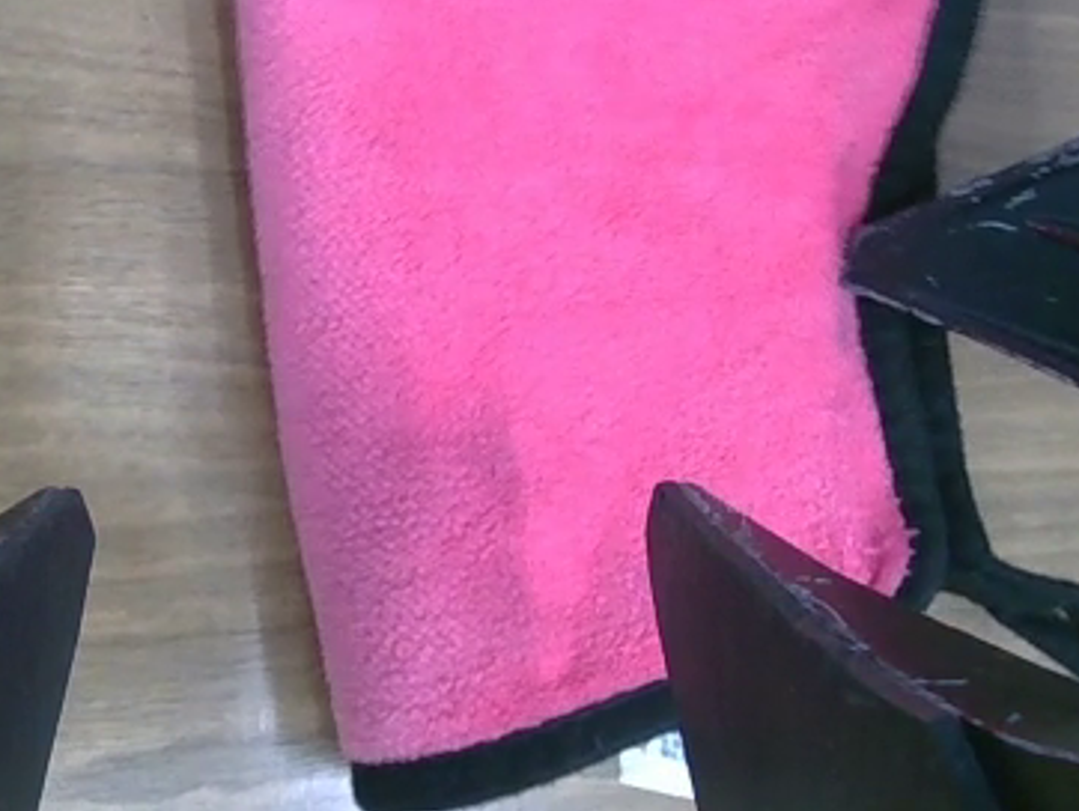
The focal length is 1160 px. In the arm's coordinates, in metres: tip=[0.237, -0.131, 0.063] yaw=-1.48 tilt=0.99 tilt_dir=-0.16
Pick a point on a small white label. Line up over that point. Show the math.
Small white label: pixel (654, 764)
Where the gripper would land: (248, 484)
Error right in the image ≈ 0.082 m
Error up in the image ≈ -0.058 m
Image right, in the arm's axes = (cos(yaw), sin(yaw)) = (cos(-1.48), sin(-1.48)) = (0.091, -0.996)
Image up, in the arm's axes = (-sin(yaw), cos(yaw)) = (0.996, 0.091)
Move = error right × image right + error up × image up = 0.082 × (0.091, -0.996) + (-0.058) × (0.996, 0.091) = (-0.050, -0.087) m
New position = tip + move = (0.237, -0.131) + (-0.050, -0.087) = (0.187, -0.218) m
Length of the move = √((-0.050)² + (-0.087)²) = 0.100 m
Lined up to begin with (within 0.02 m)? 0.100 ≥ 0.02, so no
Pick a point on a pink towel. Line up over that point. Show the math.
Pink towel: pixel (567, 153)
Where the gripper would land: (248, 484)
Error right in the image ≈ 0.059 m
Error up in the image ≈ 0.060 m
Image right, in the arm's axes = (cos(yaw), sin(yaw)) = (cos(-1.48), sin(-1.48)) = (0.091, -0.996)
Image up, in the arm's axes = (-sin(yaw), cos(yaw)) = (0.996, 0.091)
Move = error right × image right + error up × image up = 0.059 × (0.091, -0.996) + 0.060 × (0.996, 0.091) = (0.065, -0.053) m
New position = tip + move = (0.237, -0.131) + (0.065, -0.053) = (0.302, -0.184) m
Length of the move = √(0.065² + (-0.053)²) = 0.084 m
Lined up to begin with (within 0.02 m)? 0.084 ≥ 0.02, so no
